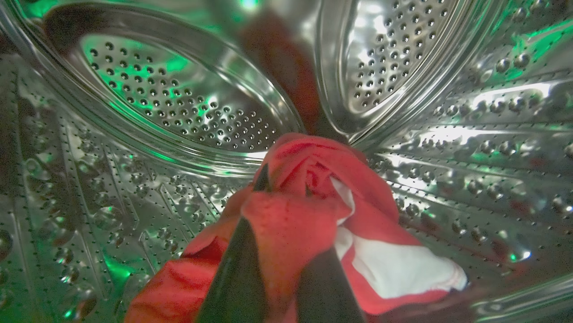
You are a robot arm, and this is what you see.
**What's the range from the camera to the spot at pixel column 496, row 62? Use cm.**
approx. 24.2 centimeters

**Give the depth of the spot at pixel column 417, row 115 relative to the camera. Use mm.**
approx. 308 millimeters

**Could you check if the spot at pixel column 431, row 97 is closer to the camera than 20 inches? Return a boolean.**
true

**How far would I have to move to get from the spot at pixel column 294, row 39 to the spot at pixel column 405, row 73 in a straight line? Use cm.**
approx. 16.1 centimeters

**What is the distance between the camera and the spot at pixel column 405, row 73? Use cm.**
approx. 30.0 centimeters

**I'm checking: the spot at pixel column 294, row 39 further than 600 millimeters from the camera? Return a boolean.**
false

